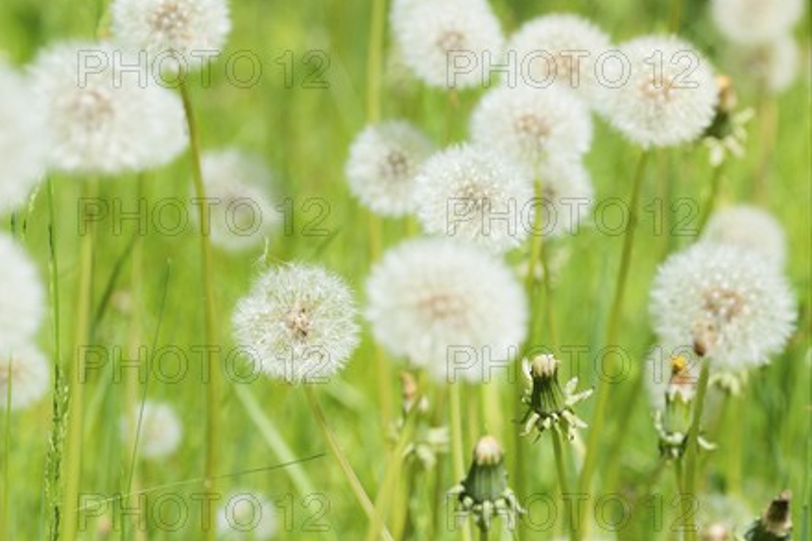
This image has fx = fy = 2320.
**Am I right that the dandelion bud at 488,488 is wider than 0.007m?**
Yes

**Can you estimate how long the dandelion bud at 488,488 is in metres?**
0.027m

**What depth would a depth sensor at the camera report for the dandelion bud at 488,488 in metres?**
0.683m

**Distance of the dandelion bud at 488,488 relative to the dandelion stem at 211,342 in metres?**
0.102m

